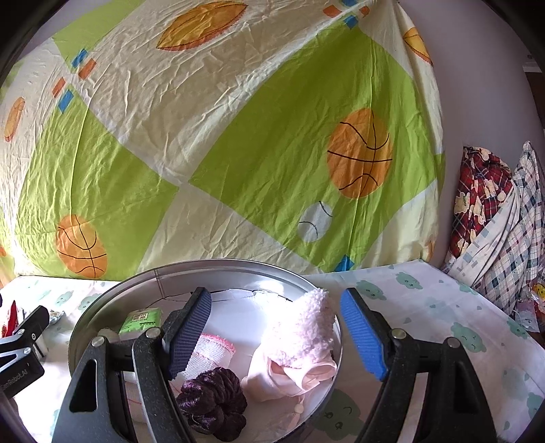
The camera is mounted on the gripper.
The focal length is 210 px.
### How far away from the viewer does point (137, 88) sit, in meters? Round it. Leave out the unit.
0.21

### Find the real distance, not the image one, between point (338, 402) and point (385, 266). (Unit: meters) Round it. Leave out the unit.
0.31

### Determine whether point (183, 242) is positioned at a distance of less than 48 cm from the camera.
Yep.

